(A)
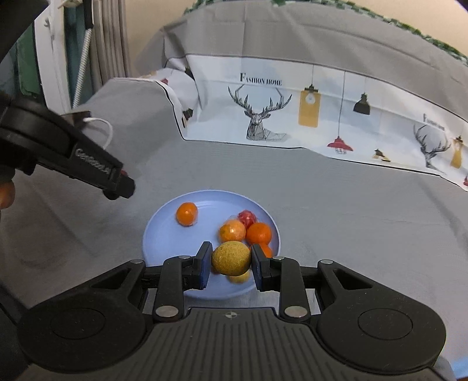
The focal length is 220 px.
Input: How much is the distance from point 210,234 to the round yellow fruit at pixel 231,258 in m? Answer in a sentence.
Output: The distance from point 210,234 to the round yellow fruit at pixel 231,258 is 0.221 m.
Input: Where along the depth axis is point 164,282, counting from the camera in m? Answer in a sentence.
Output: The image puts point 164,282 at a depth of 0.074 m.
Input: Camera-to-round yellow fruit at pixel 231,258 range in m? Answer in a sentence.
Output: In camera coordinates, the round yellow fruit at pixel 231,258 has a depth of 0.123 m.
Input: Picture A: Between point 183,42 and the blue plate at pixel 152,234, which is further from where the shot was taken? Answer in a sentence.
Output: Between the blue plate at pixel 152,234 and point 183,42, the one lying at greater depth is point 183,42.
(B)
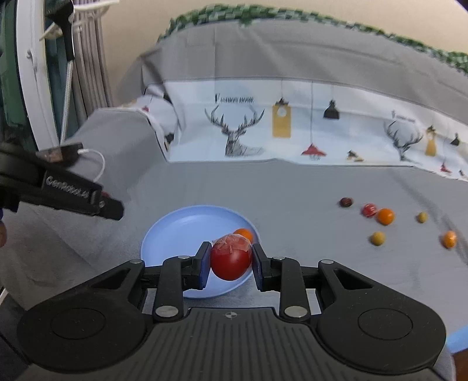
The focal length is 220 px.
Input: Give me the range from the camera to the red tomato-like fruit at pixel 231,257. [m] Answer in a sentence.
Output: The camera is separated from the red tomato-like fruit at pixel 231,257 by 0.122 m.
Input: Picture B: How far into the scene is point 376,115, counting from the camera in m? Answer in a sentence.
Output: The camera is separated from point 376,115 by 0.593 m.
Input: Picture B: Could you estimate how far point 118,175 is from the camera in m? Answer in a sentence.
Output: The distance from the camera to point 118,175 is 0.429 m.
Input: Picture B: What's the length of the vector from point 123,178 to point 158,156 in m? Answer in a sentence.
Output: The distance of point 123,178 from point 158,156 is about 0.173 m.
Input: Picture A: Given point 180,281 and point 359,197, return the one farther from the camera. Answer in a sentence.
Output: Of point 180,281 and point 359,197, the camera is farther from point 359,197.
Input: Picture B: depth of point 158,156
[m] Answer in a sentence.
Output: The image puts point 158,156 at a depth of 0.598 m.
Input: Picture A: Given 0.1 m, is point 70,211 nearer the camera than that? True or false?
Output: False
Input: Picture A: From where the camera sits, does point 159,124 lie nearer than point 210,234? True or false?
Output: False
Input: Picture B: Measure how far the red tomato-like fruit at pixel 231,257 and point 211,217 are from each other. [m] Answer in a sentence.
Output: Taking depth into account, the red tomato-like fruit at pixel 231,257 and point 211,217 are 0.305 m apart.
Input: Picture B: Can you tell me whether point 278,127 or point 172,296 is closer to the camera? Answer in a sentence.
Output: Between point 278,127 and point 172,296, the one more in the foreground is point 172,296.
